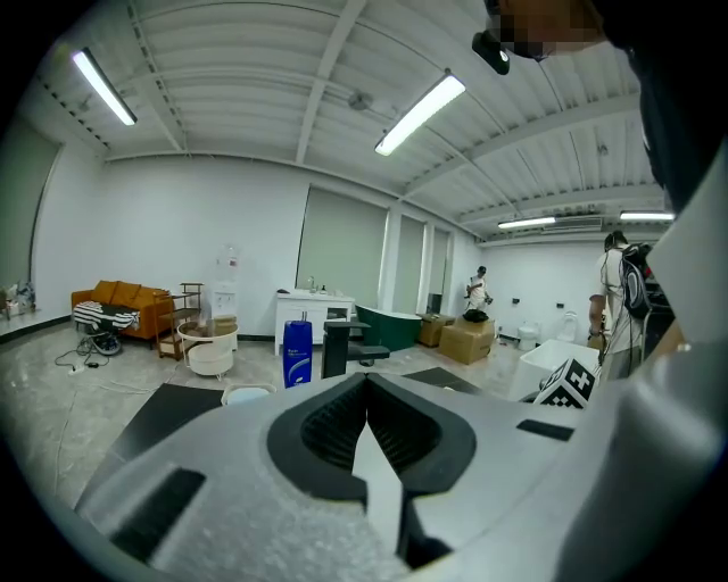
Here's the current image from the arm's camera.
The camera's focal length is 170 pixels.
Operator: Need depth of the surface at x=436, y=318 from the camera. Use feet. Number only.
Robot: 9.7
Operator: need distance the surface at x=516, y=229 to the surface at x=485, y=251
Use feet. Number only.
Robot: 3.7
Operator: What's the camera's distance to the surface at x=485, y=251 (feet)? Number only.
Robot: 14.4
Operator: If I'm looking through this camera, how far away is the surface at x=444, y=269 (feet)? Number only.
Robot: 13.9
